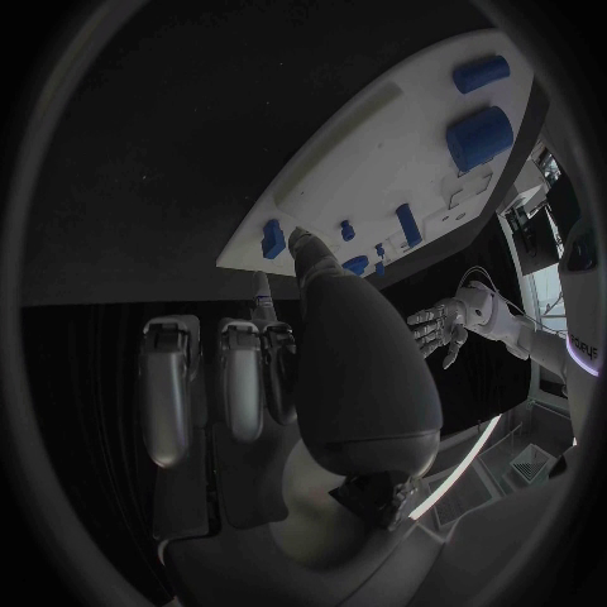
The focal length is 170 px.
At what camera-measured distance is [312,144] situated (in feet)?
0.325

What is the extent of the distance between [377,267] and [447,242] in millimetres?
261

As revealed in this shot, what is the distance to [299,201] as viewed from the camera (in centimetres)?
12.7

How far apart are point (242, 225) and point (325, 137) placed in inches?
3.93

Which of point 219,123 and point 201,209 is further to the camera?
point 201,209

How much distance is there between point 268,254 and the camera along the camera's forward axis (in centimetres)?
15.9

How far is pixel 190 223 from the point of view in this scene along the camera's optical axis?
13.3 cm

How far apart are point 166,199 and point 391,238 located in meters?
0.309

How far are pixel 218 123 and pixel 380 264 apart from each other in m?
0.382

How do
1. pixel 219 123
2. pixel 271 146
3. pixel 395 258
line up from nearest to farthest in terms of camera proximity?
1. pixel 219 123
2. pixel 271 146
3. pixel 395 258

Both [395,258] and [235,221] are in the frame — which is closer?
[235,221]

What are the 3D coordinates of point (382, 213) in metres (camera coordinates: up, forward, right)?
(0.081, 0.168, 0.094)

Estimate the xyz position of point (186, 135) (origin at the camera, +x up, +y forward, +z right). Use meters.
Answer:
(0.082, 0.071, -0.069)

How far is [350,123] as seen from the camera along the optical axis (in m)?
0.082

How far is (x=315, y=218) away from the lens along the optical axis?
0.493 feet

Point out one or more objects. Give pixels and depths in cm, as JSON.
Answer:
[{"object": "corner peg", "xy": [275, 237], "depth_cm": 14.9}]

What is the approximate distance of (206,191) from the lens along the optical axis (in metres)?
0.112

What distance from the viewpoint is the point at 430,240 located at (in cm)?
32.0
